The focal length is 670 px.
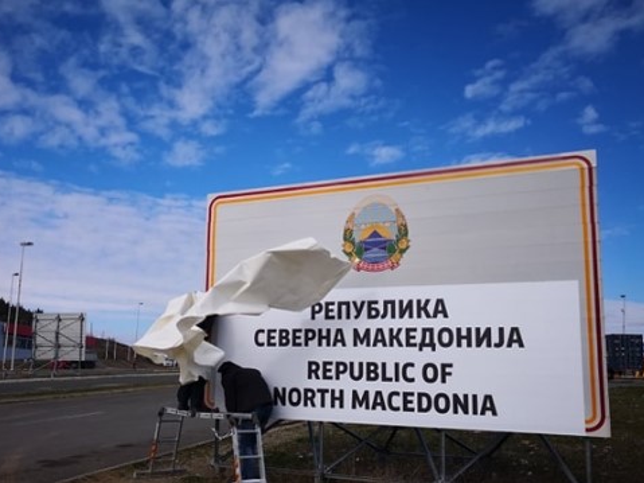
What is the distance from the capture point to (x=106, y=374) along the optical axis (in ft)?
169

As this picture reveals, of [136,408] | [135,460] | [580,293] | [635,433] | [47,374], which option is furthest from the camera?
[47,374]

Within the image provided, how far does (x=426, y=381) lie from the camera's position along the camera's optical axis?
338 inches

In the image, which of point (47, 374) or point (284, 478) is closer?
point (284, 478)

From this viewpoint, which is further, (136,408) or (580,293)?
(136,408)

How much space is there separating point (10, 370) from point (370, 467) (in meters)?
44.6

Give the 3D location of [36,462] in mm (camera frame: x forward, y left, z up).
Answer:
(10957, 4756, -3682)

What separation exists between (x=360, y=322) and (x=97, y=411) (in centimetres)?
1439

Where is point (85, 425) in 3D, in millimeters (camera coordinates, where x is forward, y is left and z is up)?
(16458, 5908, -4602)

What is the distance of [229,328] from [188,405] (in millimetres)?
1273

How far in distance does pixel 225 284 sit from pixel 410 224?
2670 mm

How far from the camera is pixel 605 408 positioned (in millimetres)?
7760

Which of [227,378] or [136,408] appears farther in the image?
[136,408]

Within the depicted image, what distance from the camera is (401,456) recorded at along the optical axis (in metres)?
11.1

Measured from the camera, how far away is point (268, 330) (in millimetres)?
9660

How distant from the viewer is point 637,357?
62.7 meters

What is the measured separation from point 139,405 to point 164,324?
48.5 feet

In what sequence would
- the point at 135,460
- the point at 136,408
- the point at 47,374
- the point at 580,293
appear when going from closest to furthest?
the point at 580,293 → the point at 135,460 → the point at 136,408 → the point at 47,374

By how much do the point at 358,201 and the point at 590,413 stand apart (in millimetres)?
3968

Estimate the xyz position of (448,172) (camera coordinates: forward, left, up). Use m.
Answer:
(8.98, -1.67, 0.91)

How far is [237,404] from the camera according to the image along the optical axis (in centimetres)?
910

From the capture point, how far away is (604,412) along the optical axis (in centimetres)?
777

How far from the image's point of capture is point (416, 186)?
9159 mm
